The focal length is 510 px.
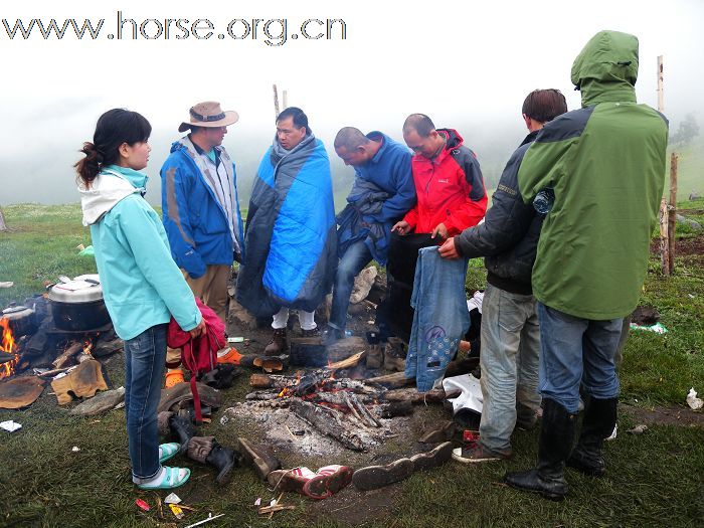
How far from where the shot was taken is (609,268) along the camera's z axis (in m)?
2.89

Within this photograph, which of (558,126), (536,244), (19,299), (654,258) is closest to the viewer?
(558,126)

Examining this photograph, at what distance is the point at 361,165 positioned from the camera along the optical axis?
19.2ft

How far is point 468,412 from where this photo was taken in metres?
4.25

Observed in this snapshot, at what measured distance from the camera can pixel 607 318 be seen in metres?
2.95

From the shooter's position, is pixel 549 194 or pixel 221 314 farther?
pixel 221 314

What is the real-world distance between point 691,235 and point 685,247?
4.93 ft

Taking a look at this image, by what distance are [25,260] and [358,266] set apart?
301 inches

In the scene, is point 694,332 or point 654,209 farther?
point 694,332

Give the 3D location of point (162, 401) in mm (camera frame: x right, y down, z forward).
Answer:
(-1715, 1247, 4586)

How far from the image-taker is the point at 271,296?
5.95m

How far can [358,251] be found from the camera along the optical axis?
19.7 ft

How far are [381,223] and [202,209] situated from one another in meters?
1.99

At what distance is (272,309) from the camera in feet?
20.3

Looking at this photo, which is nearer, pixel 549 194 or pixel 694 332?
pixel 549 194

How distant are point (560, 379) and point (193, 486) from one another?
2.61m

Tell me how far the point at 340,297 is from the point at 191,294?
285 cm

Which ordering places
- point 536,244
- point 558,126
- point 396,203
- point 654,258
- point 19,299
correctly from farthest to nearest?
point 654,258, point 19,299, point 396,203, point 536,244, point 558,126

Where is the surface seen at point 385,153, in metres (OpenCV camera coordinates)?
(0.38, -1.25, 5.71)

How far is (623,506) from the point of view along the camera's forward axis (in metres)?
3.20

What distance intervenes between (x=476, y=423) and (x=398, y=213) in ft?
8.02

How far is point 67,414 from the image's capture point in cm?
464

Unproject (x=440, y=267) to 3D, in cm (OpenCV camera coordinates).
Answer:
(72, 2, 414)
